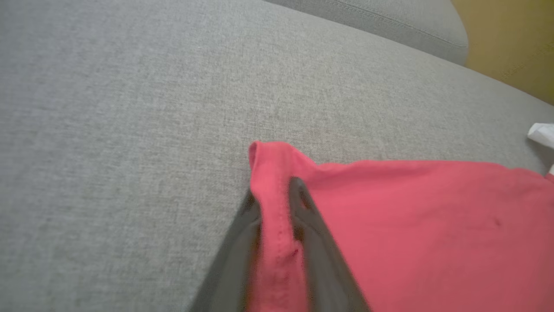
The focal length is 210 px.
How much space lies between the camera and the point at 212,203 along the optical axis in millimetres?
93

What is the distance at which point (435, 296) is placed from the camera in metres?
0.094

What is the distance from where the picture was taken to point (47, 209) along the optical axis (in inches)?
3.01

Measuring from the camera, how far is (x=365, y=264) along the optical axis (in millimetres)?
92

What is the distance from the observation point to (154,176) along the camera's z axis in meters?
0.091

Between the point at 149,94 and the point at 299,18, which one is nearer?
the point at 149,94

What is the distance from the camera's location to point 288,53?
0.505ft

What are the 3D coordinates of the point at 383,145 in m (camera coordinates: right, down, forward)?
(0.068, -0.013, 0.134)

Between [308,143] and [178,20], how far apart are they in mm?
127

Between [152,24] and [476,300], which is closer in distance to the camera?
[476,300]

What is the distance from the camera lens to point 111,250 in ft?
0.251

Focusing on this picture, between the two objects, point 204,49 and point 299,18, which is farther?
point 299,18

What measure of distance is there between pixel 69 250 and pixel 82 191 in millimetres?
23

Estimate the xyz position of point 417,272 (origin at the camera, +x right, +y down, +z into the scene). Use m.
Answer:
(0.065, 0.050, 0.096)

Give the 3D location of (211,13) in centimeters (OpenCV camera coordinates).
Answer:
(-5.0, -11.6, 15.8)

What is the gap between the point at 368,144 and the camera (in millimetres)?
131

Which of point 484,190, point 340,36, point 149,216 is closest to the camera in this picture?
point 149,216

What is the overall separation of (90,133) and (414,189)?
0.547 ft

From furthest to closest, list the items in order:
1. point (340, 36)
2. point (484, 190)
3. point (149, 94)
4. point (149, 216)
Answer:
point (340, 36) > point (484, 190) > point (149, 94) > point (149, 216)

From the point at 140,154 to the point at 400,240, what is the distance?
0.421ft

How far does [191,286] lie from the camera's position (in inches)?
3.09

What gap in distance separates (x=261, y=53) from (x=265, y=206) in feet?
0.372

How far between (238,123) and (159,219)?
60 mm
